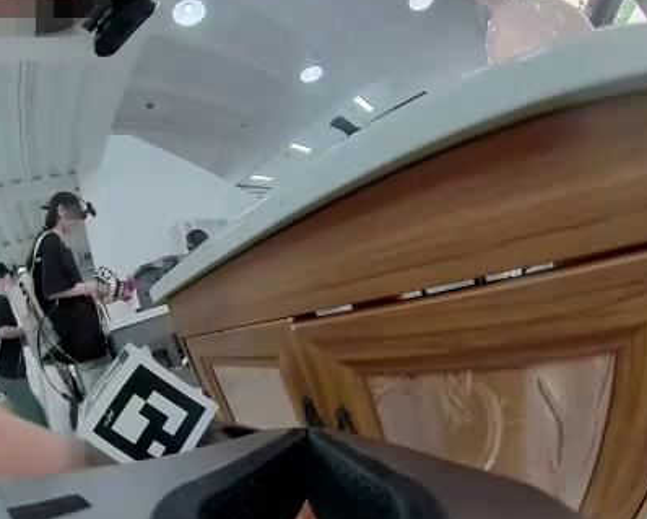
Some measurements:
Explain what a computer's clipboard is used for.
It temporarily holds copied or cut data so that it can be pasted elsewhere.
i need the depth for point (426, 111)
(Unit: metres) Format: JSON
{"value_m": 0.116}
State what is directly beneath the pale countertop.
A wooden cabinet is directly beneath the pale countertop.
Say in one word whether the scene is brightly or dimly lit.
Brightly
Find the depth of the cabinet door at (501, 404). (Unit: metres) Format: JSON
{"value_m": 0.124}
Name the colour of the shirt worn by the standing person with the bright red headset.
The headset is dark, not red; the shirt is black.
